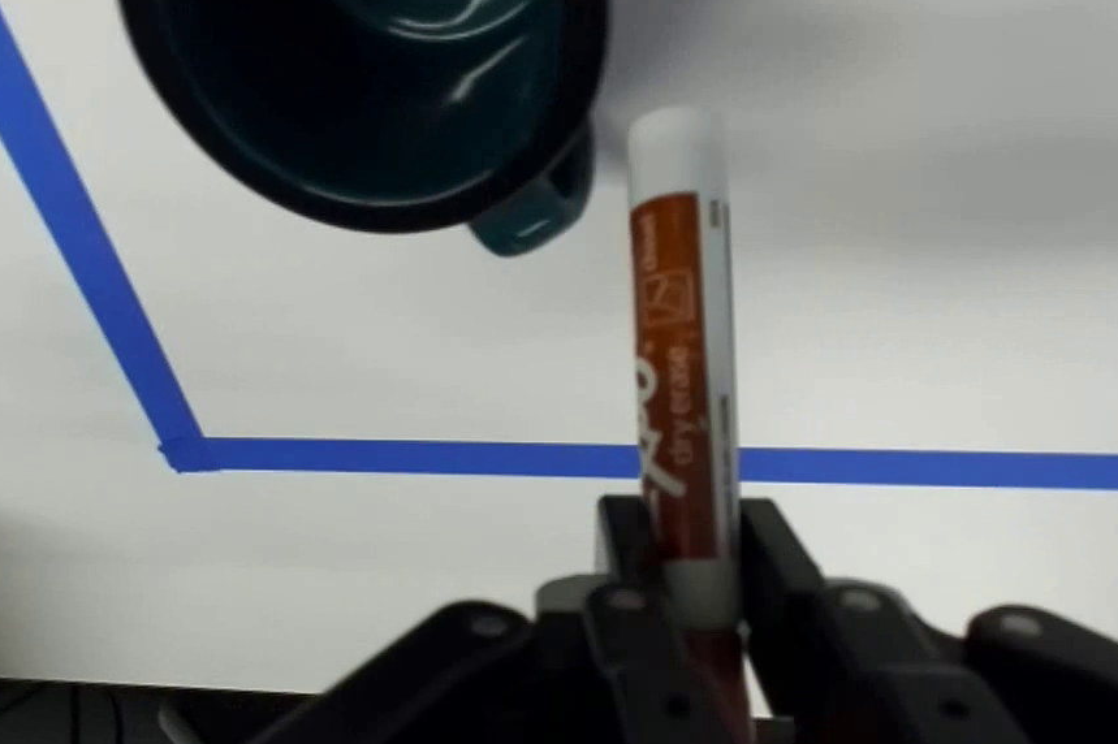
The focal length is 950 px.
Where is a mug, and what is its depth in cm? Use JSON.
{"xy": [383, 98], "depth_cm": 25.9}
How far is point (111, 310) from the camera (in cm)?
39.6
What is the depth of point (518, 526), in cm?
47.6
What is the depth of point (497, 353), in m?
0.391
